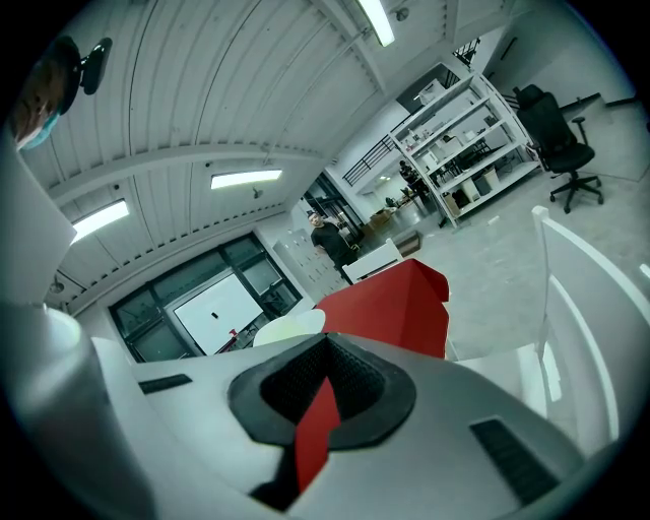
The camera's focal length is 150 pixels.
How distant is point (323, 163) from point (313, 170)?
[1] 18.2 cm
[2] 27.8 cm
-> 2
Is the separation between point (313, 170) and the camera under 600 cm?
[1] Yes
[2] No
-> 1
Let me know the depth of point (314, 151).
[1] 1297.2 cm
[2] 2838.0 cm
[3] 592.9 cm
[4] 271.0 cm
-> 4
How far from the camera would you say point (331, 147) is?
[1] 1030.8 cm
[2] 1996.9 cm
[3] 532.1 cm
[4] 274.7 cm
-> 4
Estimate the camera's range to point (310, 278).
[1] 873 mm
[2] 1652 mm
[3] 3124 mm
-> 3
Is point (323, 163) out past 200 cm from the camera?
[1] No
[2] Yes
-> 2
